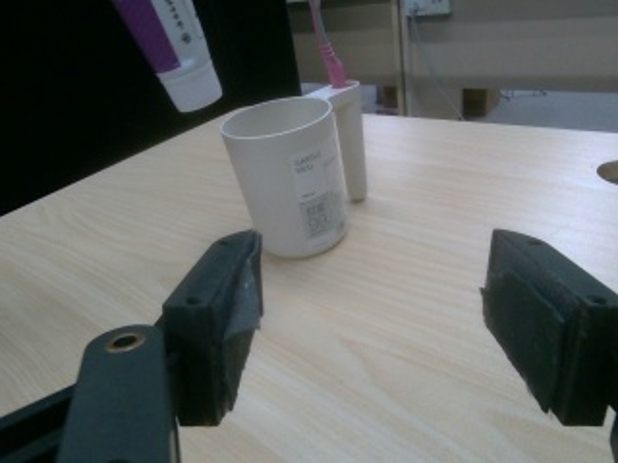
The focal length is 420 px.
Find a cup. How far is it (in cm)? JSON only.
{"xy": [280, 139], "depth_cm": 25.0}
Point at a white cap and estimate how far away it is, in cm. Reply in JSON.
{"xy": [196, 91], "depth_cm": 21.9}
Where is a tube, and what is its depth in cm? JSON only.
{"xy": [161, 22], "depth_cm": 20.1}
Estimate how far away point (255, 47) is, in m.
1.231
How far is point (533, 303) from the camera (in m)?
0.080
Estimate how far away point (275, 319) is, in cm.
25.8
